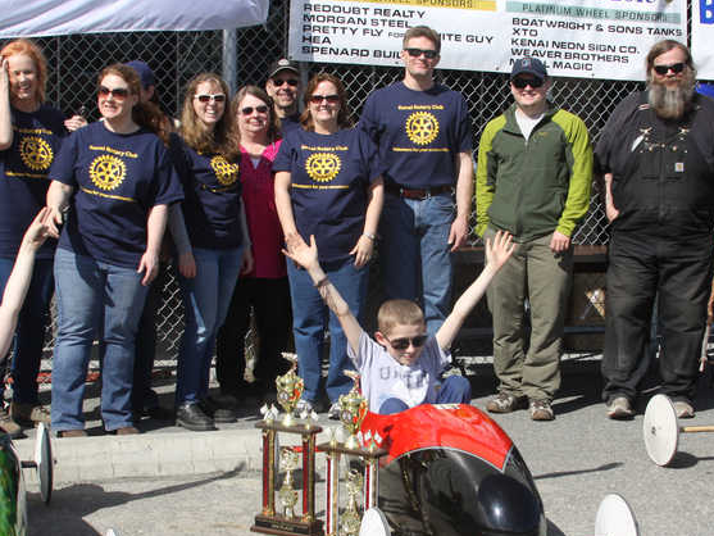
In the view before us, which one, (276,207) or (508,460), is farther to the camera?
(276,207)

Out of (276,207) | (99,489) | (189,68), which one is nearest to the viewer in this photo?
(99,489)

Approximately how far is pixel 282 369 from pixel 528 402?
5.44 ft

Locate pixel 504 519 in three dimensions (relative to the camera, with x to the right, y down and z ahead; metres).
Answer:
(0.53, 0.90, 4.29)

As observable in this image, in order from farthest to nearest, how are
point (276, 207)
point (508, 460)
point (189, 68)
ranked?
1. point (189, 68)
2. point (276, 207)
3. point (508, 460)

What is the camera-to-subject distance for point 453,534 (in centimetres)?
450

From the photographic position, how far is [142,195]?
22.0ft

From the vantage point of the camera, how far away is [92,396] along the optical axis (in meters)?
8.17

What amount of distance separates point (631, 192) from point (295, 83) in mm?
2239

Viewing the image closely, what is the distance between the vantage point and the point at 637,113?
25.4 feet

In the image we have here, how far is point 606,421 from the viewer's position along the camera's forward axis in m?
7.64

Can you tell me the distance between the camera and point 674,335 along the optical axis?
7675 millimetres

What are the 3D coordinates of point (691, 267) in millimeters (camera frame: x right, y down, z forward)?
(2108, -5, 7612)

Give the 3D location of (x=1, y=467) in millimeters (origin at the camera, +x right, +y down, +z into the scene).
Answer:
(-1259, 708, 4323)

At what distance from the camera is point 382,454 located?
4.75m

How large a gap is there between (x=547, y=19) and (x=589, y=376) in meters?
2.72

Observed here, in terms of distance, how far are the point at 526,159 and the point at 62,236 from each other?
288 centimetres

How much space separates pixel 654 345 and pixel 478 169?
6.68 feet

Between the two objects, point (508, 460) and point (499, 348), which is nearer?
point (508, 460)

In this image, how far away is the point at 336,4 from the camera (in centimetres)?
876

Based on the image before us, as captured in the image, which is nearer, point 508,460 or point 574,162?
point 508,460

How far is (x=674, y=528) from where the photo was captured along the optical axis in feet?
17.8

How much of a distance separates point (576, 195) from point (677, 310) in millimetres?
975
